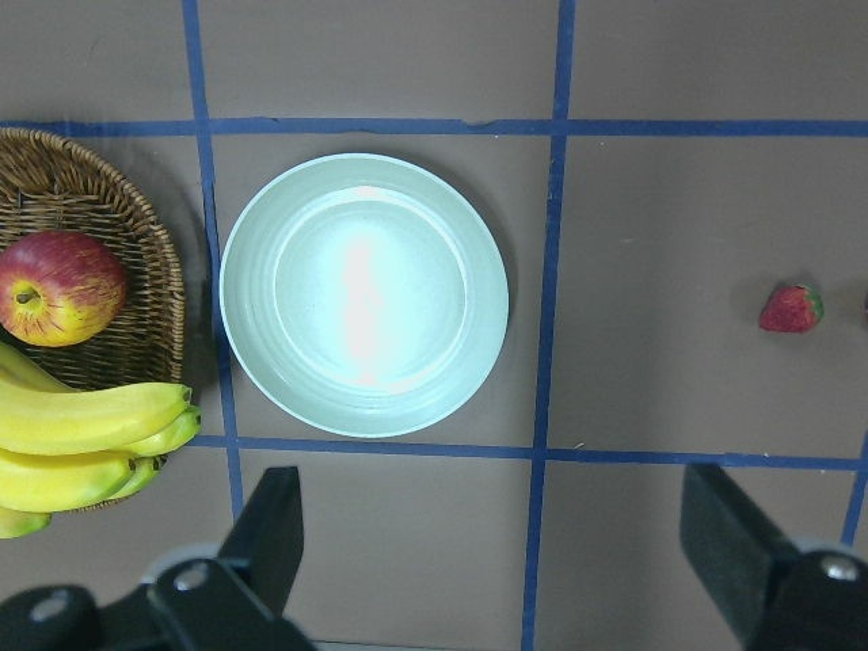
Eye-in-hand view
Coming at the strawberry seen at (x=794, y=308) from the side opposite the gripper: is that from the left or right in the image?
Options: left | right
right
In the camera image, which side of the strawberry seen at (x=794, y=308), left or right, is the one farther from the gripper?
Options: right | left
right
